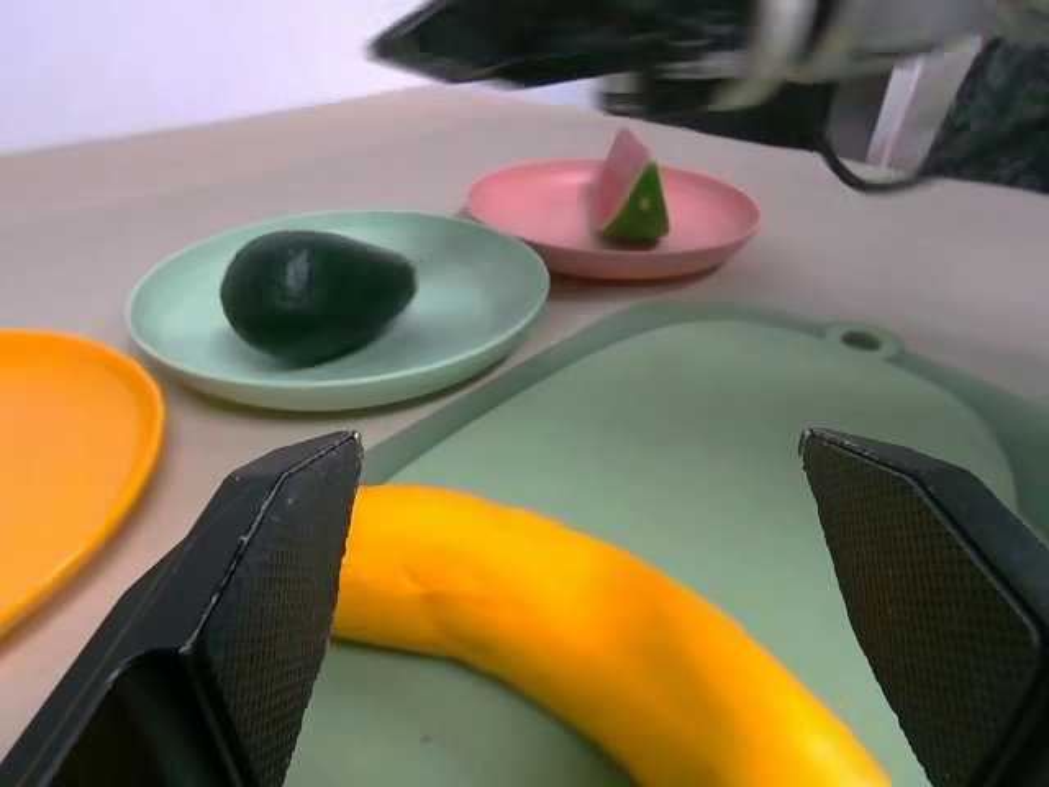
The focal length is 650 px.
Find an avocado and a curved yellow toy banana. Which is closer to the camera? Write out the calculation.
Avocado: at (307, 295), depth ≈ 25.9 cm
Curved yellow toy banana: at (453, 574), depth ≈ 15.4 cm
Compare the depths: 15.4 < 25.9
Closer to the camera: curved yellow toy banana
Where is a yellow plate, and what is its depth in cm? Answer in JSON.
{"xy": [82, 410], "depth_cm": 24.5}
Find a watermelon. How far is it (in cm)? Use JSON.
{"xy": [628, 204], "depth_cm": 38.0}
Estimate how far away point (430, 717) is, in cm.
15.0
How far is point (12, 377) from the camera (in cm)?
26.3
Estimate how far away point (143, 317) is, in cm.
29.3
